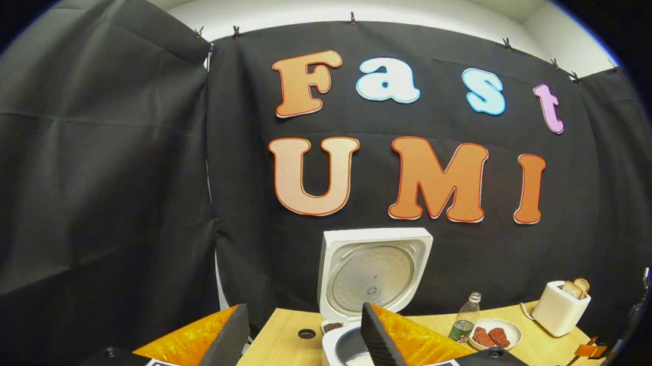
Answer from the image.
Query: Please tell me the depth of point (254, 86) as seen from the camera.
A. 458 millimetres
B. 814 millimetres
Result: B.
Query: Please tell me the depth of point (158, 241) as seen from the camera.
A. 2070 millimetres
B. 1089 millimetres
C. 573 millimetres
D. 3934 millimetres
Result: C.
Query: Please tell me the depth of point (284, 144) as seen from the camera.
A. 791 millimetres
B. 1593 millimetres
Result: A.
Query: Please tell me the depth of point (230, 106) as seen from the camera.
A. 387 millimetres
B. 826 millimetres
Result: B.
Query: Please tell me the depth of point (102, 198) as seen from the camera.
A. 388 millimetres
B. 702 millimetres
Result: A.
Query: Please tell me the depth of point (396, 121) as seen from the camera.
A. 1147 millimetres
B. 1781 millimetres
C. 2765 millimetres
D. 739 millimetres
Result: D.
